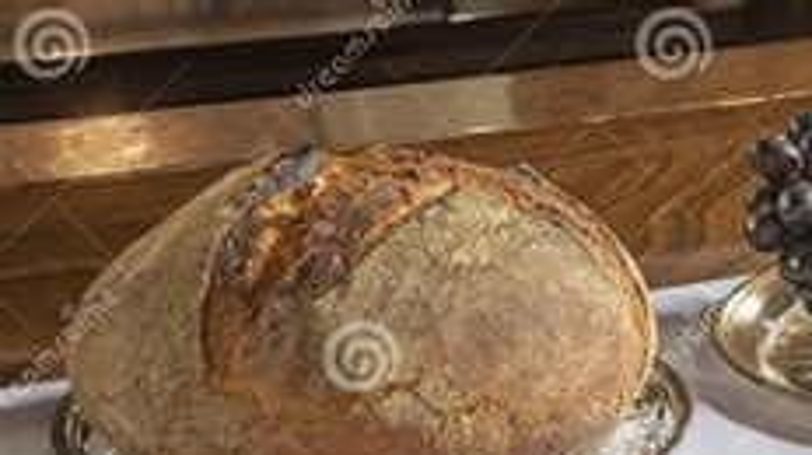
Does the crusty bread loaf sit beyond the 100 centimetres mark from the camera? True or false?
true
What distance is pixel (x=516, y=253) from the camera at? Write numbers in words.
one hundred seventy-five centimetres
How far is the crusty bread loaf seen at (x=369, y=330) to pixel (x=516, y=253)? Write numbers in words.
eight centimetres
